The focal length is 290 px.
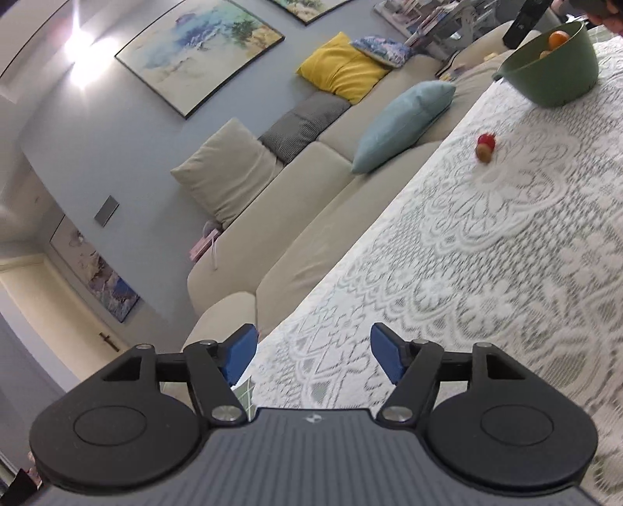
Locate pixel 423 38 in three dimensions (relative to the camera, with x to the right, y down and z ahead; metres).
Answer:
(0.692, -1.386, 1.320)

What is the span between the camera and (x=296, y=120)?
1371mm

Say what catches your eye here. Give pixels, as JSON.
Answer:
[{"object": "bowl", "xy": [553, 70]}]

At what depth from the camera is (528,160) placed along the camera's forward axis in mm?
264

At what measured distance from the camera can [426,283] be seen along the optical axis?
0.287 metres

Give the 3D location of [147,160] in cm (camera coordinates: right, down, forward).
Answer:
(-90.8, -55.0, 134.2)

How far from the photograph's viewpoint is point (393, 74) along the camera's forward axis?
4.468 feet

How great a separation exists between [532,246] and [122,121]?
1.856m

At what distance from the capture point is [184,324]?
4.791ft

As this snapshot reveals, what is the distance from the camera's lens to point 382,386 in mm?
225

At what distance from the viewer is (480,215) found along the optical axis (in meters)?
0.284

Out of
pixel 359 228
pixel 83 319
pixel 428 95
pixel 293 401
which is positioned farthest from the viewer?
pixel 83 319

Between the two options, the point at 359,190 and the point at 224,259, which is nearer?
the point at 359,190

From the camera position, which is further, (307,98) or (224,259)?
(307,98)

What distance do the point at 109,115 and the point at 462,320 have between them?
1.913 m

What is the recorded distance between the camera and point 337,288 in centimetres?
48.1

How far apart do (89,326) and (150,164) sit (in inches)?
72.97

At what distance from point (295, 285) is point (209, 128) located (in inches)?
45.86
